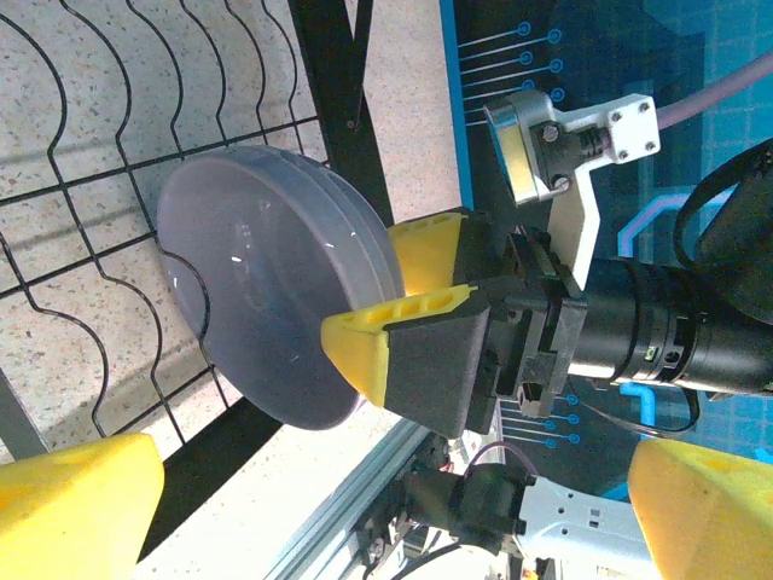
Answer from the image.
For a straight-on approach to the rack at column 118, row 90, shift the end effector 16.0 centimeters left and 5.3 centimeters up.
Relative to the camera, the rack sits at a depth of 26.9 centimeters.
